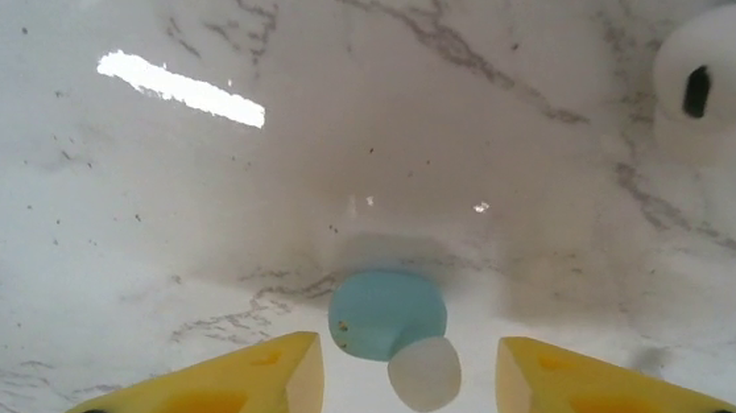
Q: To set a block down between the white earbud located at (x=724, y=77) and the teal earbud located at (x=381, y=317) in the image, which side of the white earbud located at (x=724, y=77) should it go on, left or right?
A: Left.
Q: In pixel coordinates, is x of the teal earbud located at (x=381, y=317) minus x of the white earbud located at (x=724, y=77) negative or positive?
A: Negative.
